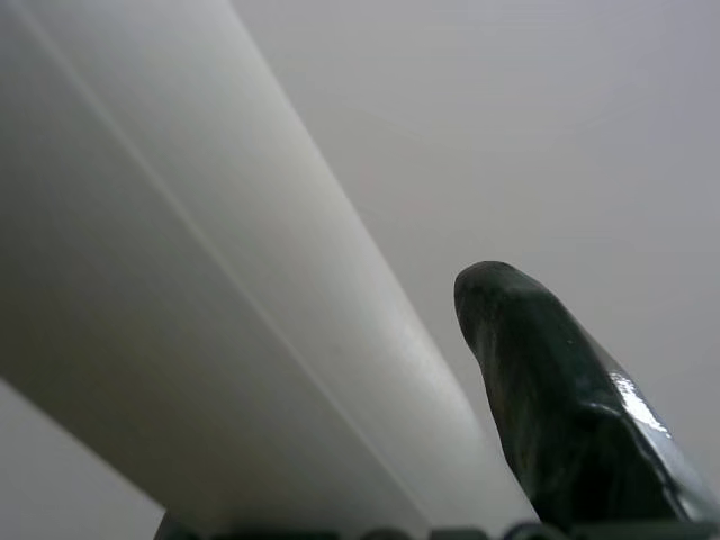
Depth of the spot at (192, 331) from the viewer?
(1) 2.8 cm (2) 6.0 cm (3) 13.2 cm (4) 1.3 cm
(2) 6.0 cm
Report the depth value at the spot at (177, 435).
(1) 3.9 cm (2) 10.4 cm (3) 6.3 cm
(3) 6.3 cm
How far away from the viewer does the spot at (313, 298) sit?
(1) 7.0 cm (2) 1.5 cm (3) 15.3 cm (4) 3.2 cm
(1) 7.0 cm
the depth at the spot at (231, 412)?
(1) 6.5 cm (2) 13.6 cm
(1) 6.5 cm
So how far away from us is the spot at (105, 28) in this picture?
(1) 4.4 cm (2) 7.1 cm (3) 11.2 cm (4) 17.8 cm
(2) 7.1 cm
